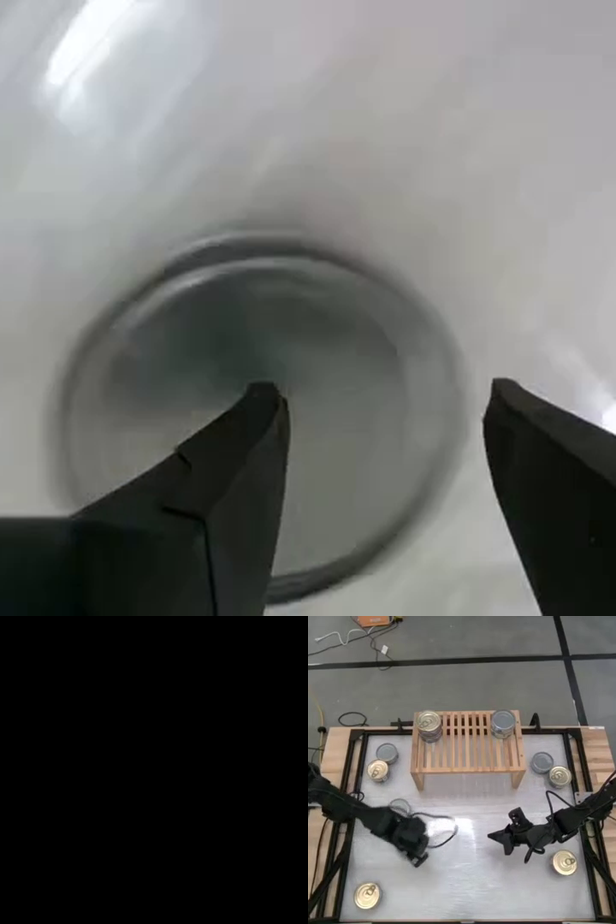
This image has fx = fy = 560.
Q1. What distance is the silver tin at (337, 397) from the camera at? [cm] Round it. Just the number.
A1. 14

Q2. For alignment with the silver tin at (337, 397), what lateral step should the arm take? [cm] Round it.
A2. 1 left

